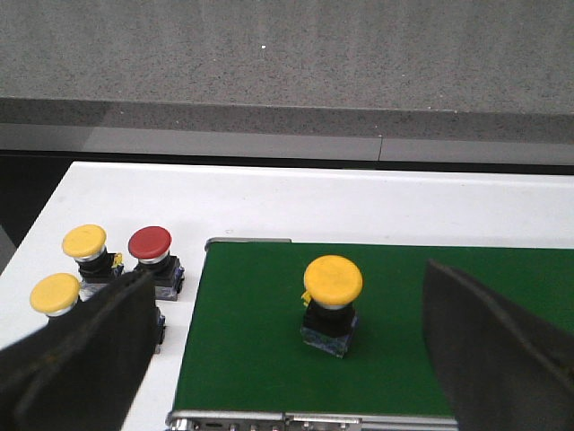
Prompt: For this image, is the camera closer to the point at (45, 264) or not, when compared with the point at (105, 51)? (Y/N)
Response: Y.

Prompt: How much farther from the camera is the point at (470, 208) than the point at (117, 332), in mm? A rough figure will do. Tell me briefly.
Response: That's about 436 millimeters.

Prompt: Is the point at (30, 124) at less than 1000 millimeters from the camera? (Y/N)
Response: Y.

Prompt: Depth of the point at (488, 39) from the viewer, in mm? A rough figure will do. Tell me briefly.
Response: 639 millimeters or so.

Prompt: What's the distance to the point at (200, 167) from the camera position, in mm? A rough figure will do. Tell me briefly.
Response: Its depth is about 591 millimeters.

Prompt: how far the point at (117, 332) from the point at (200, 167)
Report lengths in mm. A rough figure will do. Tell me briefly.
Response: About 514 millimeters apart.

